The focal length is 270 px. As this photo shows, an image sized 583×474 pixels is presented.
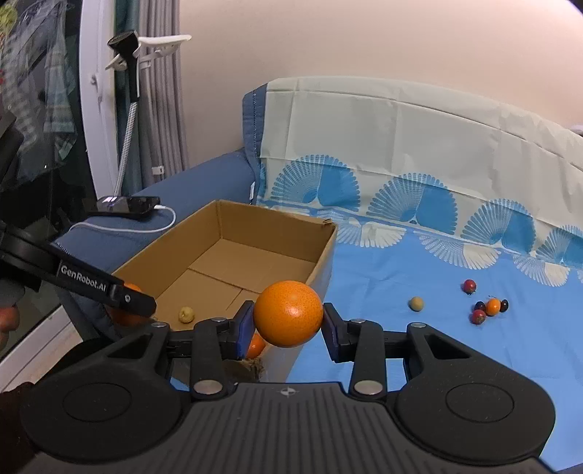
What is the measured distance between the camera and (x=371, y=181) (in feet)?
2.417

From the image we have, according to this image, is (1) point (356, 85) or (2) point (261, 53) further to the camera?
(2) point (261, 53)

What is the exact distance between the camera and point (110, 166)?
3.299 ft

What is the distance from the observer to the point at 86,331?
14.80 inches

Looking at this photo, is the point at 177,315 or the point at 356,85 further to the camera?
the point at 356,85

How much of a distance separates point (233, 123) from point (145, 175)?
16.04 inches

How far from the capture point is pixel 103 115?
0.885 metres

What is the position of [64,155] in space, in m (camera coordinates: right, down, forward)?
(-1.252, -0.497, 1.070)

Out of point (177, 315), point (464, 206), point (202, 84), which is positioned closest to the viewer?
point (177, 315)

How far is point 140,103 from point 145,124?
0.271 ft

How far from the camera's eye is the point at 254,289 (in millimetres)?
503

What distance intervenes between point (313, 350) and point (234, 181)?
508mm

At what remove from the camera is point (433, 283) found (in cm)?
54.9

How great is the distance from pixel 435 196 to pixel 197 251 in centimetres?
64.3

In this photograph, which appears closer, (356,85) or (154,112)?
(356,85)

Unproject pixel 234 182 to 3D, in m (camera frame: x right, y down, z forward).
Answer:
(-0.152, -0.173, 0.737)

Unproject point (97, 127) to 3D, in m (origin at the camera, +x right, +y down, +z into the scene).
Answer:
(-0.839, -0.514, 0.896)

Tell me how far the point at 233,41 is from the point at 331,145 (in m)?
0.619

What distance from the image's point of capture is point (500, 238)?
0.644m

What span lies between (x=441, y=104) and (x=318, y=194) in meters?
0.461

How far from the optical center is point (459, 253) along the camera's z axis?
2.084 feet

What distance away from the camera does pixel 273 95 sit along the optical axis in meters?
0.758

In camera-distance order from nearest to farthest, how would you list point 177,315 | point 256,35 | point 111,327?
point 111,327 < point 177,315 < point 256,35
